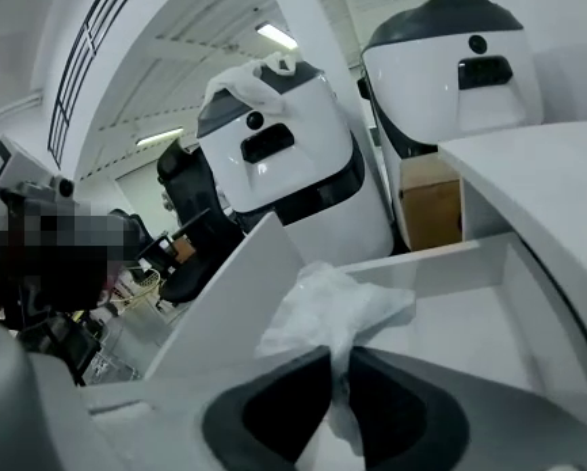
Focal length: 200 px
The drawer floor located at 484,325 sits 0.17 m from the camera.
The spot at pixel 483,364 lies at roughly 0.14 m from the camera.
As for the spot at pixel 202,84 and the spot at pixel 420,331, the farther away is the spot at pixel 202,84.
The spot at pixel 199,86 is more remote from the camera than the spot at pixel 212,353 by 3.09 m.
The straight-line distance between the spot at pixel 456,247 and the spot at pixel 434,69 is 0.49 m.
